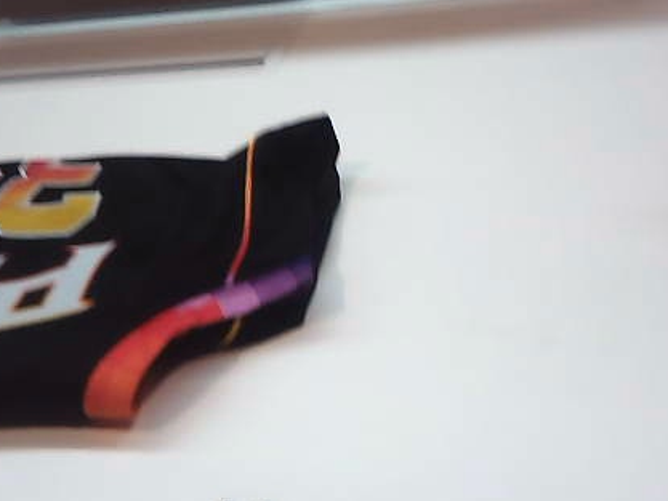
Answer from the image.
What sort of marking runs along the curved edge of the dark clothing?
A color-blocked band going from orange-red to purple
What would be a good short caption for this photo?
Black sports jersey on a white surface
What's the z-distance of the spot at x=439, y=253 from the camera?
377mm.
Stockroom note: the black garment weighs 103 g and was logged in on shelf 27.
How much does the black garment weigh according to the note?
The black garment weighs 103 g.
Can you see whether the jersey located at x=55, y=287 or the spot at x=662, y=413 is farther from the camera?
The jersey located at x=55, y=287.
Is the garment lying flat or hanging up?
Lying flat
